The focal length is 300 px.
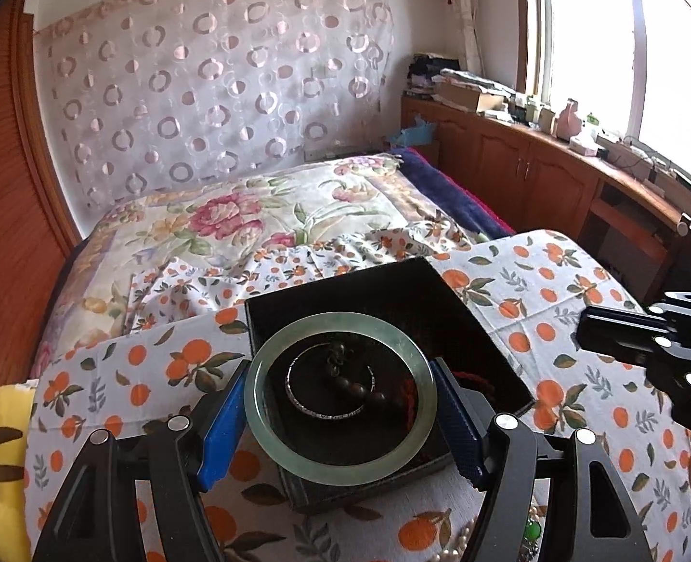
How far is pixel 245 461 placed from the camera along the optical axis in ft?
0.498

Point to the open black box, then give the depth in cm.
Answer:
[459,307], 17.2 cm

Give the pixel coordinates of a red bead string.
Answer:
(409,391)

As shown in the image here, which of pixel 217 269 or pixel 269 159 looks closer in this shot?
pixel 217 269

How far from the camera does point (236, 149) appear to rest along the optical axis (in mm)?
1689

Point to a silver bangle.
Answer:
(305, 406)

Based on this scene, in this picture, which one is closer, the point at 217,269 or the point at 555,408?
the point at 555,408

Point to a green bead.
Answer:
(530, 532)

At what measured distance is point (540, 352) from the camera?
0.203 metres

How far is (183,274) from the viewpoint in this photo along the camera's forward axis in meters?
0.683

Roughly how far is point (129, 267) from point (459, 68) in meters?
2.162

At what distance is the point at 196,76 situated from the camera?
128.3cm

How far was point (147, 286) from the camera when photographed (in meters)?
0.662

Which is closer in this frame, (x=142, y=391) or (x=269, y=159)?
(x=142, y=391)

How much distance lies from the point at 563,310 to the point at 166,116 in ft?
6.565

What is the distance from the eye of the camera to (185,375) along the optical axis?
198mm

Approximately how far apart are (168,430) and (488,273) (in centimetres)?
29.1

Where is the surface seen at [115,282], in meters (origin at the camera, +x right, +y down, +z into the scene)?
(-0.645, -0.001, 0.648)

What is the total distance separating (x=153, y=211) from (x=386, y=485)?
1215 millimetres

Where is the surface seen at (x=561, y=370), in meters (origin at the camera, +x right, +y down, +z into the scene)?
(0.176, 0.072, 0.186)

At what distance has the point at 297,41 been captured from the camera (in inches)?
53.73

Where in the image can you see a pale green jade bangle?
(411, 345)

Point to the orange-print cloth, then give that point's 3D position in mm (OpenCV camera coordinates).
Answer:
[551,297], at (208, 16, 247)
